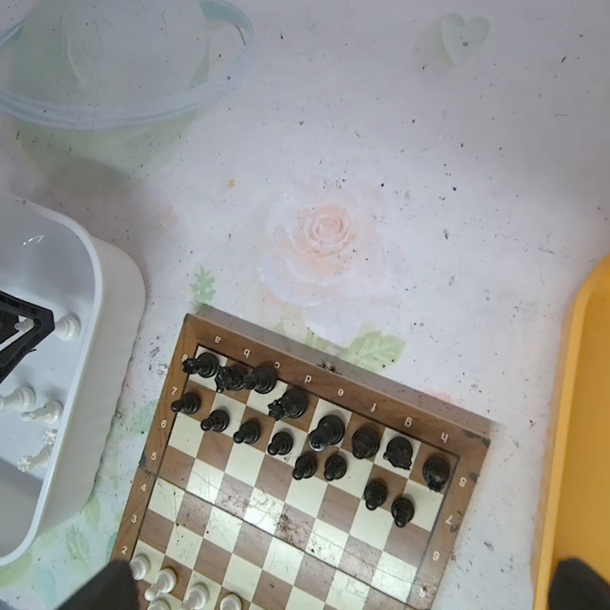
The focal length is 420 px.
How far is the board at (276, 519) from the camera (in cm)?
31.2
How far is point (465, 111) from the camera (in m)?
0.30
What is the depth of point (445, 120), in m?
0.30
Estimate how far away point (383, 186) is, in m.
0.31
